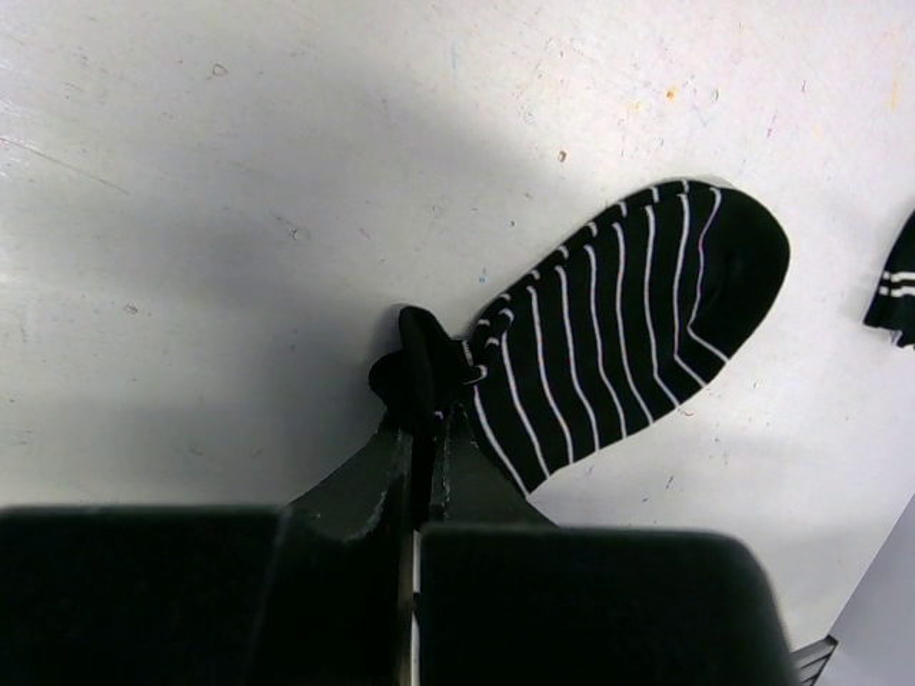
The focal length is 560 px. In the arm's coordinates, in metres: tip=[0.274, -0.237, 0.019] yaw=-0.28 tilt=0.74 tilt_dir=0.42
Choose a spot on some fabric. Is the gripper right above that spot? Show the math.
Fabric: pixel (891, 310)
Spot straight below the gripper: (413, 397)
Offset right in the image ≈ 0.289 m
Offset up in the image ≈ -0.028 m, ignoring height (the point only appears above the landing spot because of the viewpoint)
Image right, in the arm's axes = (cos(yaw), sin(yaw)) = (cos(-0.28), sin(-0.28)) = (0.961, -0.276)
Image up, in the arm's axes = (-sin(yaw), cos(yaw)) = (0.276, 0.961)
Move = offset right × image right + offset up × image up = 0.289 × (0.961, -0.276) + (-0.028) × (0.276, 0.961) = (0.270, -0.107) m
Goal = tip + move = (0.274, -0.237) + (0.270, -0.107) = (0.544, -0.344) m
Distance to move = √(0.270² + (-0.107)²) = 0.290 m
Lined up (within 0.02 m)? 0.290 ≥ 0.02, so no
